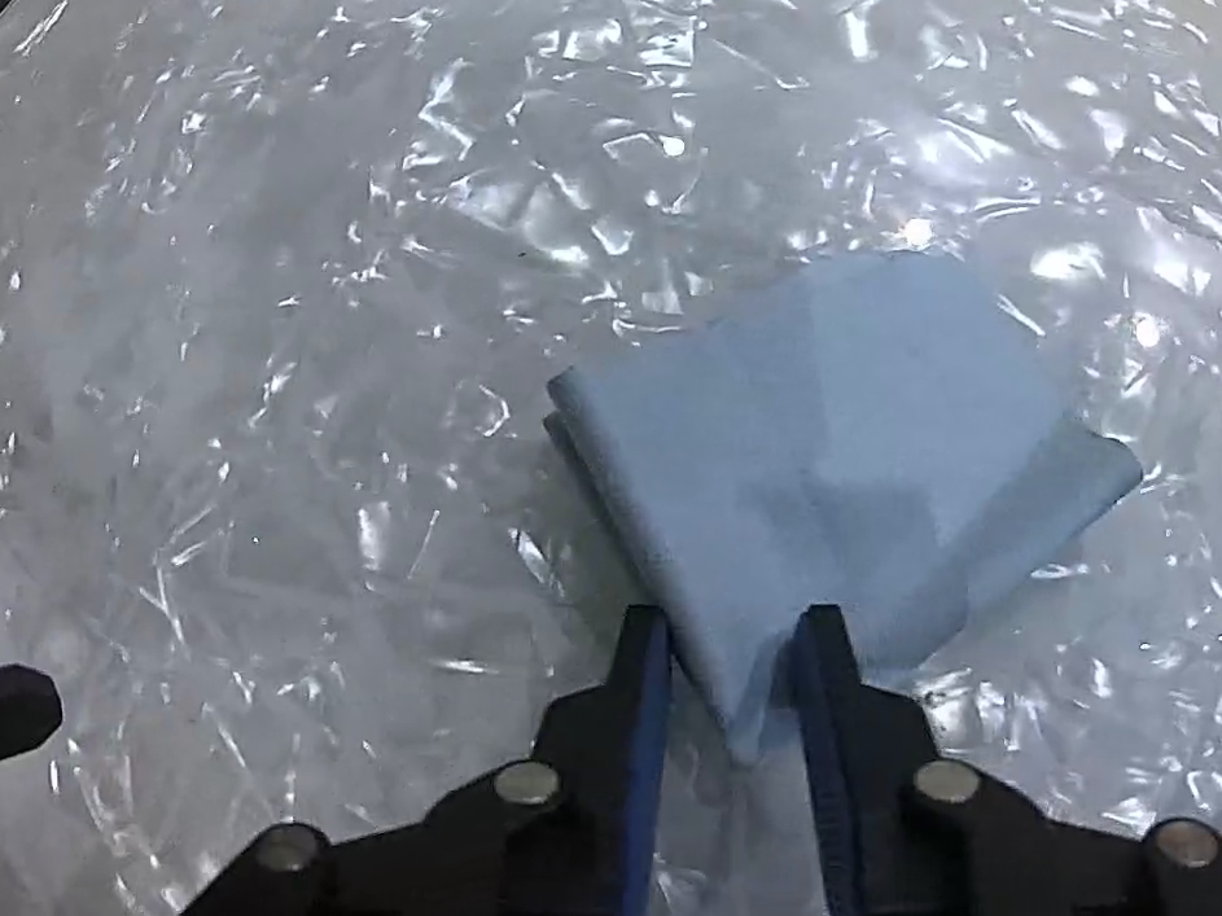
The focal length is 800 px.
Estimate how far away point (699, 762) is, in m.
0.120
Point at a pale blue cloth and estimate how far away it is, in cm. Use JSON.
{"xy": [866, 443], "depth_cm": 12.9}
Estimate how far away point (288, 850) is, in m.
0.061
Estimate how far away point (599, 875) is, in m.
0.066
